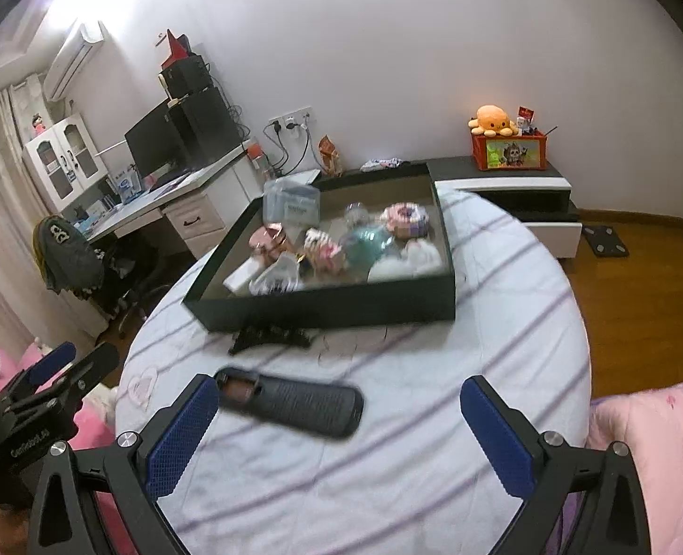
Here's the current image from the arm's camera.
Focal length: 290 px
How much distance separates the camera from pixel <508, 429>? Report lengths in cm. 6.8 cm.
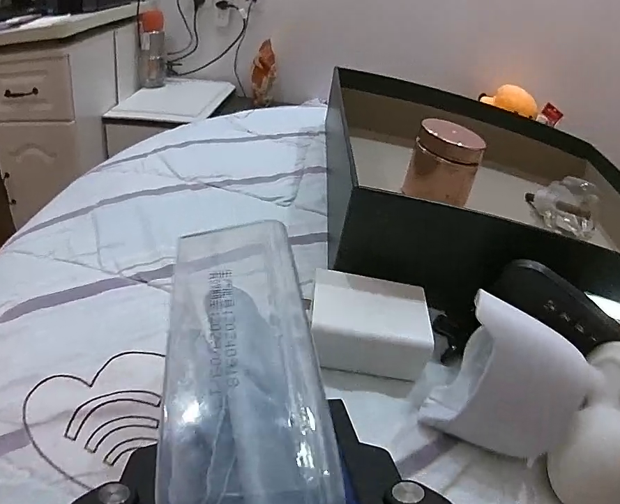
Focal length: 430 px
How much distance separates the camera from pixel <464, 417>? Report lengths in cm. 13.7 cm.
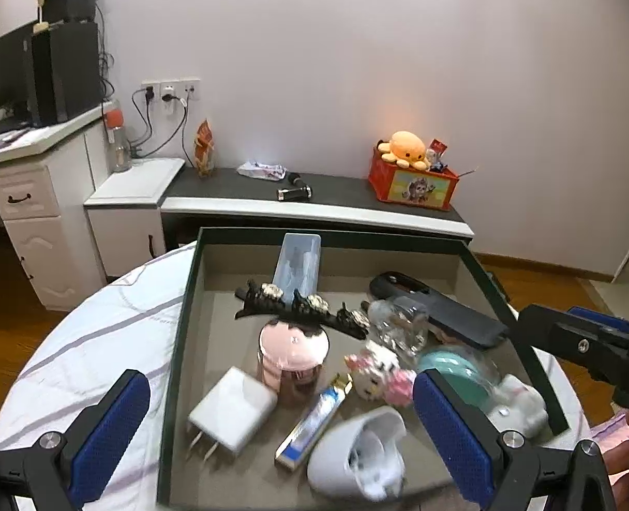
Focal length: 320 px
How much distance separates the camera from pixel <369, 352>? Report lengths in cm. 21.3 cm.
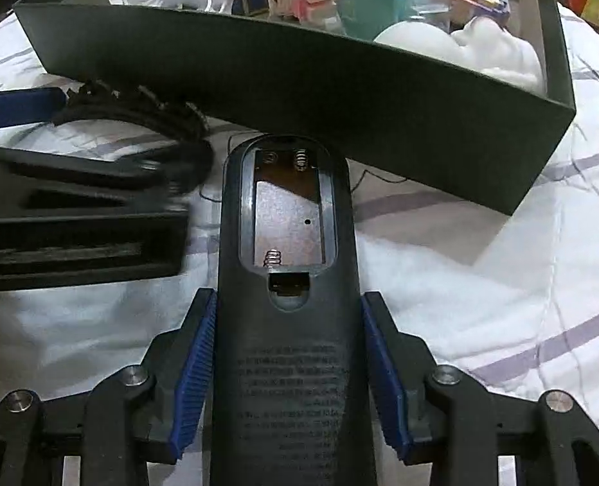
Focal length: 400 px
How much distance separates the camera from pixel <572, 19>? Report lengths in cm. 21.1 cm.
